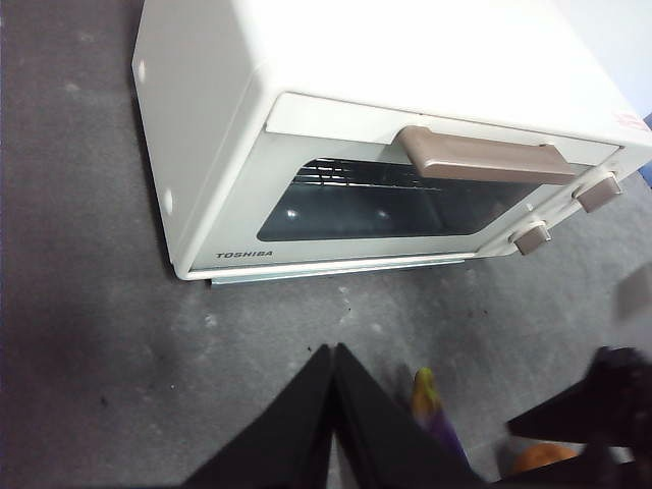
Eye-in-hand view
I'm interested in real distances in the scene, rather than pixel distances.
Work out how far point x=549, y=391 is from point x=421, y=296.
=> 16.4 centimeters
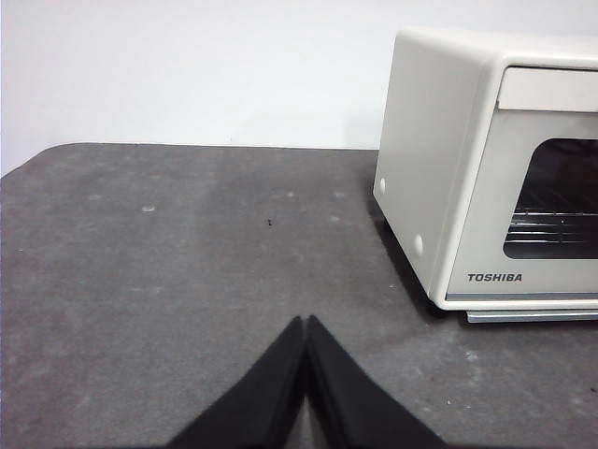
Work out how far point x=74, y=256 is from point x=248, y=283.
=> 17.0 centimeters
